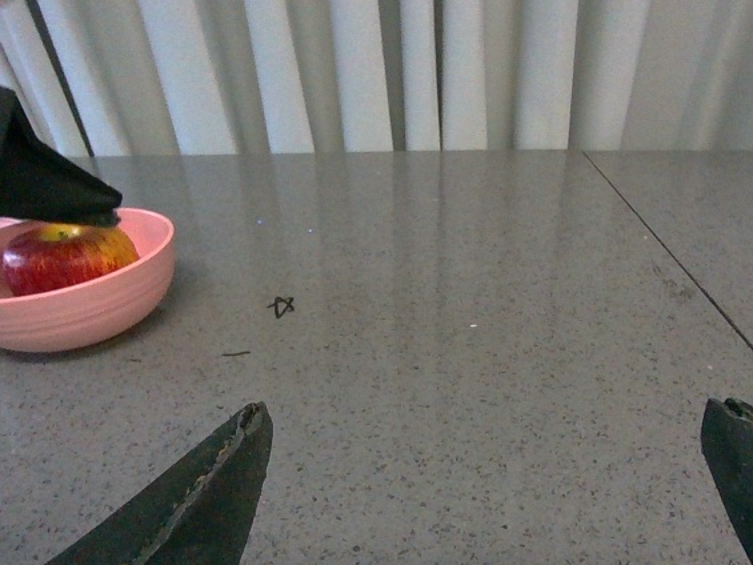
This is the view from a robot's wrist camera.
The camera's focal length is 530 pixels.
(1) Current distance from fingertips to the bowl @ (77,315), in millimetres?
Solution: approx. 284 mm
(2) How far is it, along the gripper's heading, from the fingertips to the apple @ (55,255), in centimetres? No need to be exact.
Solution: approx. 22 cm
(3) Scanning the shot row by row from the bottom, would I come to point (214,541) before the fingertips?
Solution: yes
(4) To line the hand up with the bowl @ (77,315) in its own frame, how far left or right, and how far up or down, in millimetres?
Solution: 206 mm to the left, 89 mm down
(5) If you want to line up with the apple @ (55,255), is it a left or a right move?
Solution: left
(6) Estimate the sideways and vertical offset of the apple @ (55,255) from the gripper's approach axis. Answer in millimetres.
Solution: 240 mm to the left, 73 mm down
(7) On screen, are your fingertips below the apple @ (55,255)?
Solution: yes
